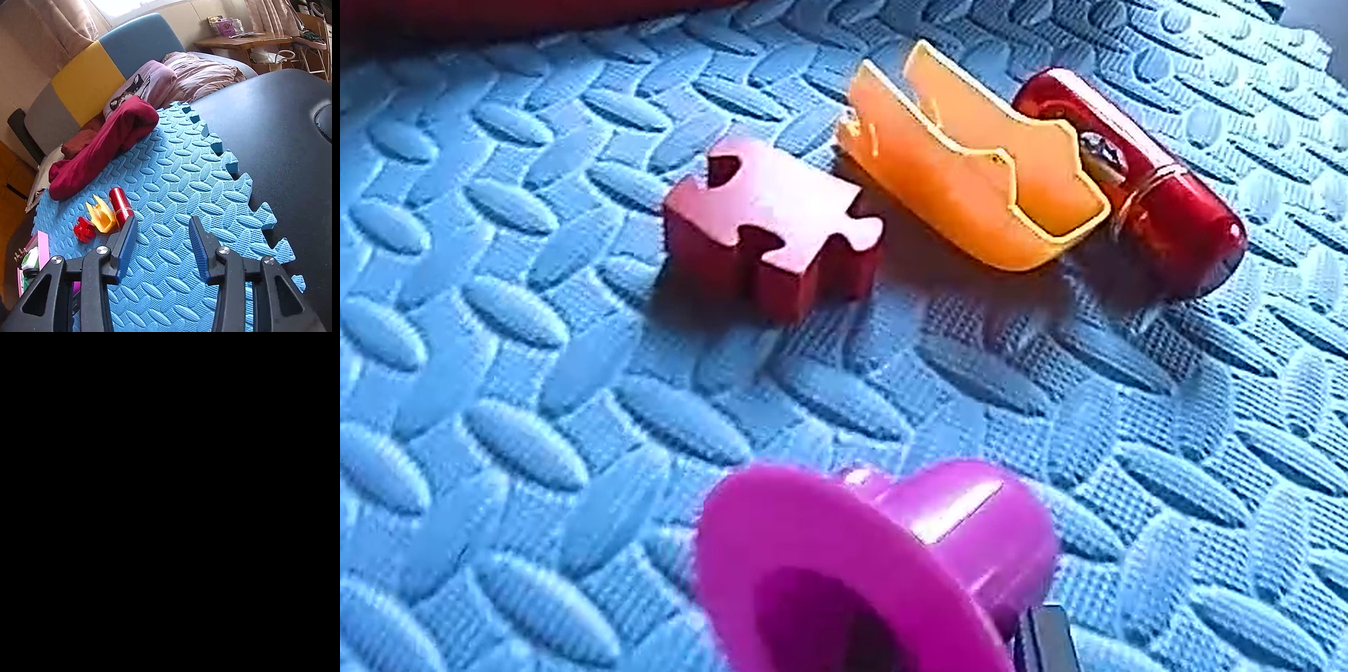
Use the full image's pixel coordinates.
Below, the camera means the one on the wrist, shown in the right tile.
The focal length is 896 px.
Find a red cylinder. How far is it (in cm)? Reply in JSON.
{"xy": [1140, 186], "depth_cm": 20.5}
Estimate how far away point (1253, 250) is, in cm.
23.8
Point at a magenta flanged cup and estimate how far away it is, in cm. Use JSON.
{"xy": [876, 615], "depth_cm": 10.2}
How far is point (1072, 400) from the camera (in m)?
0.191
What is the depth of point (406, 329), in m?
0.167
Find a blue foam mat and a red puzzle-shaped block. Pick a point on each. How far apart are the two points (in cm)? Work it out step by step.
Blue foam mat: pixel (1254, 540), depth ≈ 17.8 cm
Red puzzle-shaped block: pixel (771, 237), depth ≈ 18.2 cm
Gap in the image plane ≈ 11.9 cm
Depth gap = 18.2 - 17.8 = 0.4 cm
Total distance = √(gap in the image plane² + depth gap²) = √(11.9² + 0.4²) = 11.9 cm
